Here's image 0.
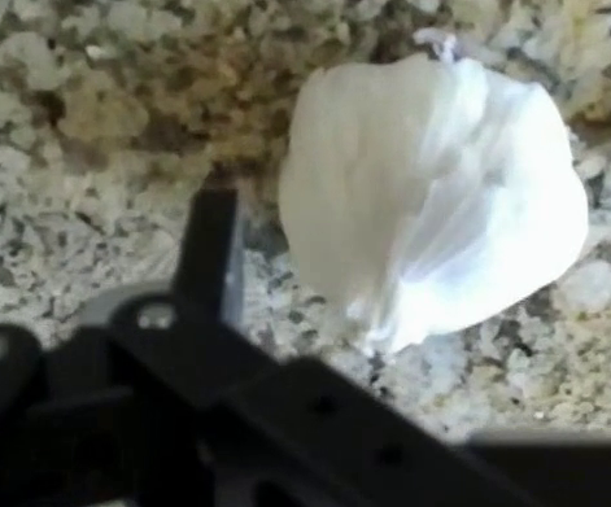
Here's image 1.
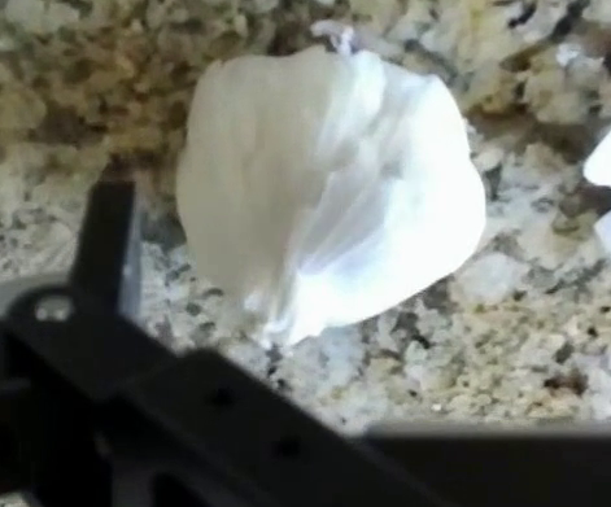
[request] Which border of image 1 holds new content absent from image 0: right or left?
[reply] Right
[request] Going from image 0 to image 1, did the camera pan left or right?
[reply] Right
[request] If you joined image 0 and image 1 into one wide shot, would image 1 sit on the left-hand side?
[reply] No
